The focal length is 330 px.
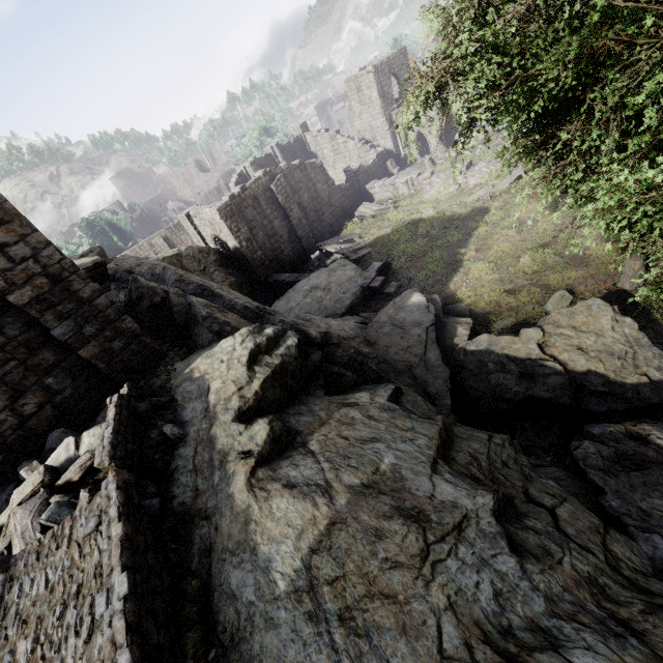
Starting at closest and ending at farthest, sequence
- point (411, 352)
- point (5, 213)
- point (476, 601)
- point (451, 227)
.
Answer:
point (476, 601) → point (5, 213) → point (411, 352) → point (451, 227)

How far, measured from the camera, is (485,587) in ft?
10.5

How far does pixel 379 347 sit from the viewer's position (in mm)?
12227

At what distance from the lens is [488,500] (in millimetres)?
3807

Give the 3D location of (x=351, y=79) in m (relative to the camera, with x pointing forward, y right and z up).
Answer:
(35.09, 2.14, 26.70)

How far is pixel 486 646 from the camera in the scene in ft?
9.18

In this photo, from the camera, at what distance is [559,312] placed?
917 centimetres

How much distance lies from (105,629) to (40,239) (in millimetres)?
7083

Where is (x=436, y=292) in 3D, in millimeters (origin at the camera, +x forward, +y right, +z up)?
(16188, 5134, 1897)

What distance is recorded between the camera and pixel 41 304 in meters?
6.93

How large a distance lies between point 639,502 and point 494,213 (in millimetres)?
17855

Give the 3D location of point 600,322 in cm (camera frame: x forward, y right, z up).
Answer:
(848, 687, 23)

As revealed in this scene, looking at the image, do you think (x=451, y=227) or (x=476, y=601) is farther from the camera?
(x=451, y=227)

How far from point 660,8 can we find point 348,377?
25.2ft

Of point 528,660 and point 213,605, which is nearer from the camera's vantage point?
point 528,660

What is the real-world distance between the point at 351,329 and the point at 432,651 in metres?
10.5

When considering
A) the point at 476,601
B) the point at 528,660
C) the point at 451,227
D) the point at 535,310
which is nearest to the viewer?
the point at 528,660

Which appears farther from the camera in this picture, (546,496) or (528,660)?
(546,496)

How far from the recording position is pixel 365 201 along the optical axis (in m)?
32.5

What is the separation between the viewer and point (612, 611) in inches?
118

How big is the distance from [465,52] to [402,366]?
795cm

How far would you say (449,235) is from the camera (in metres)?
20.0

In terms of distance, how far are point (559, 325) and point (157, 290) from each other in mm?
11953
